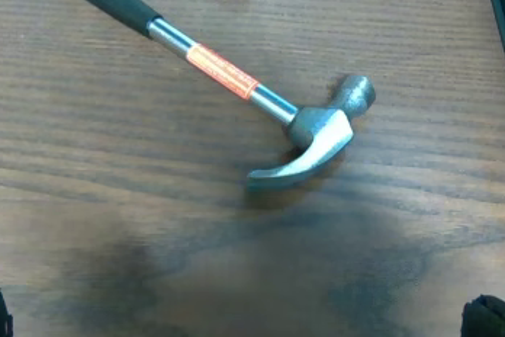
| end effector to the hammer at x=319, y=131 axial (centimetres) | 10 |
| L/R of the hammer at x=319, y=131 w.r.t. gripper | right |
